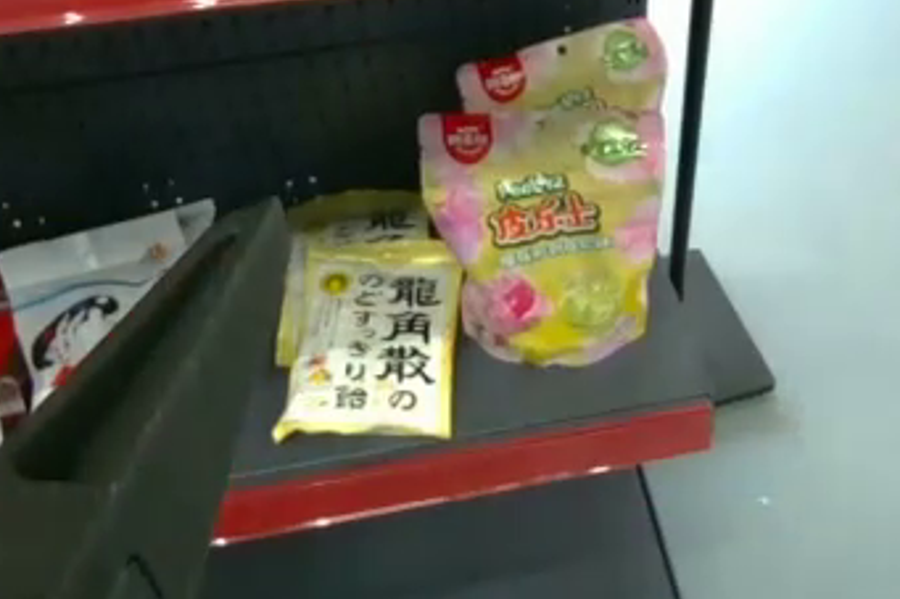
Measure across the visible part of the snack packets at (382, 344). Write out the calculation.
Physical size ≈ 12.2 cm
Edges: (302, 339), (455, 349)
Apparent size = √((455 - 302)² + (349 - 339)²) = 153 px
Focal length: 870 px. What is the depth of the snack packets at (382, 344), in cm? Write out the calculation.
Depth = focal length × physical size / apparent size = 870 × 12.2 / 153 = 69.4 cm
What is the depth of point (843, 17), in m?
1.980
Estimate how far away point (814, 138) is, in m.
1.719
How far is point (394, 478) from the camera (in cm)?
65.2
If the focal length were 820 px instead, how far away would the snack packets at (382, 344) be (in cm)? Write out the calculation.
Depth = focal length × physical size / apparent size = 820 × 12.2 / 153 = 65.4 cm
